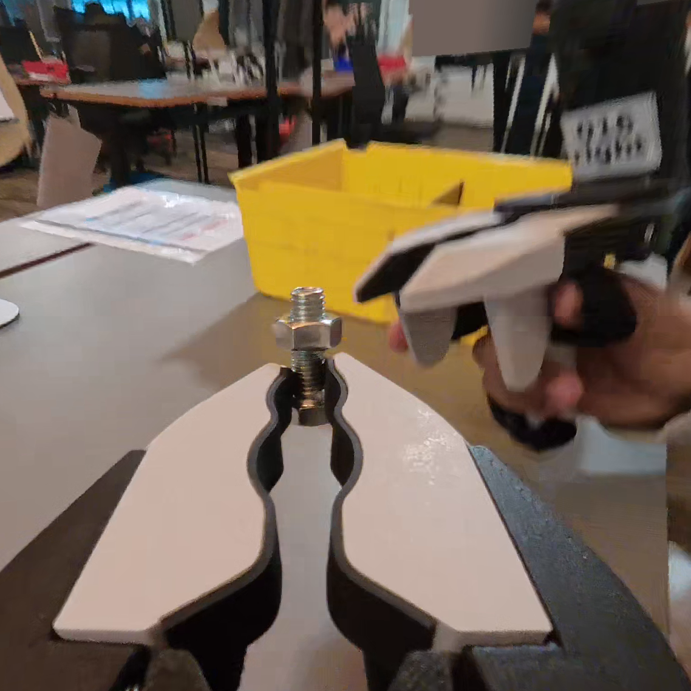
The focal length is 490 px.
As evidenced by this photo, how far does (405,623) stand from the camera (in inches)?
2.45

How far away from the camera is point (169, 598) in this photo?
2.45 inches

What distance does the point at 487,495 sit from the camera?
8.5 centimetres

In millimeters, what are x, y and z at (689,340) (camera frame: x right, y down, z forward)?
(150, 0, 232)

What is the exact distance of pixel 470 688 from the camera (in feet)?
0.189

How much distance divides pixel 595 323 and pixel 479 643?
159mm

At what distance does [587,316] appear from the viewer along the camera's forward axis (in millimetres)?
190

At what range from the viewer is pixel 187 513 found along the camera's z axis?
0.076 metres

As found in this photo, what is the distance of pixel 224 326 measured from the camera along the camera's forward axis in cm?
41.2

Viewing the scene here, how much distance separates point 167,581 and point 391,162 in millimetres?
546

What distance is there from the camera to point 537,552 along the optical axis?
7.3 cm

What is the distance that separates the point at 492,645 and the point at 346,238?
14.08 inches

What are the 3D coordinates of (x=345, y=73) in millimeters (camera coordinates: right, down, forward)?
(-37, -2014, 3989)

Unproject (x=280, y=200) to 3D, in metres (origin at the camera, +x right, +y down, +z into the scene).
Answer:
(-0.054, -0.112, 0.401)

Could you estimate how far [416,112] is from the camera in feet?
17.536
